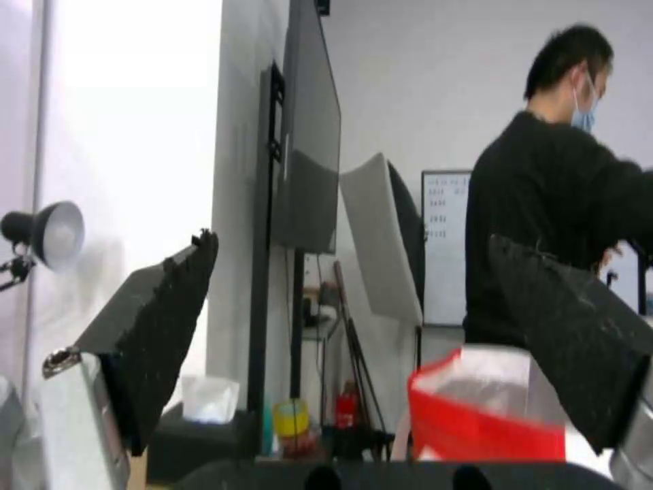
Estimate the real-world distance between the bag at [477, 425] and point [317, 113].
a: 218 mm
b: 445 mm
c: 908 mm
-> c
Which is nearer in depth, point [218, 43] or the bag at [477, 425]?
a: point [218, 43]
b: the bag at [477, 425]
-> b
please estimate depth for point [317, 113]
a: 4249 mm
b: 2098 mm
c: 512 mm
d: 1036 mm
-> d
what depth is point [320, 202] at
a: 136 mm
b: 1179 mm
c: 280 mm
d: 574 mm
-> b
